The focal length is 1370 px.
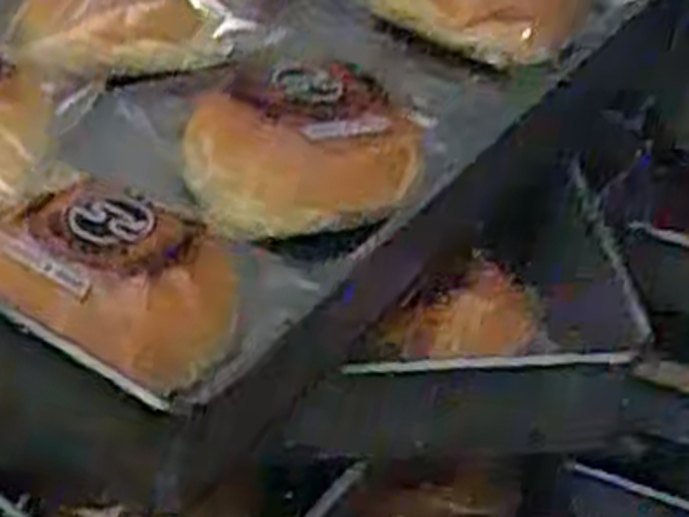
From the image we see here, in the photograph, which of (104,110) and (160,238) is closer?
(160,238)

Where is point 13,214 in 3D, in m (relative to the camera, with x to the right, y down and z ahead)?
(-0.119, -0.016, 0.486)

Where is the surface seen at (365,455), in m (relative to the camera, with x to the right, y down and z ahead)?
(0.007, 0.068, 0.477)

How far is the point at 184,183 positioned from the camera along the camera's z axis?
1.836 ft

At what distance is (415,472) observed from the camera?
484 mm

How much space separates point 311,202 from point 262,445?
0.123 metres

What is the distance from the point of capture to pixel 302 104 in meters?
0.531

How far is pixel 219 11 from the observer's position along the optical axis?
60.0 centimetres

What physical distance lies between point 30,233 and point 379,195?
14.1 centimetres

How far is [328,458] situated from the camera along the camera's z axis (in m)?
0.481

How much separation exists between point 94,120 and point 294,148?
0.093 m

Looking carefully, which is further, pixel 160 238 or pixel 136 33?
pixel 136 33

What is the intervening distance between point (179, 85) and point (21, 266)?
0.473 ft

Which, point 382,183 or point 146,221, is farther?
point 382,183

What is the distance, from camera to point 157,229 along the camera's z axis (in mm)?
479

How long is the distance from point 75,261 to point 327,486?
0.398 ft

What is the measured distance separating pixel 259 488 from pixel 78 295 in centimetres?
10.0

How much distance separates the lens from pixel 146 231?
18.68 inches

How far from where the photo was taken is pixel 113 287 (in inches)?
17.95

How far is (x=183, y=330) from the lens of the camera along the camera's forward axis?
454 millimetres

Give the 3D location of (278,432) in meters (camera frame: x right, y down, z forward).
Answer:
(-0.023, 0.061, 0.477)
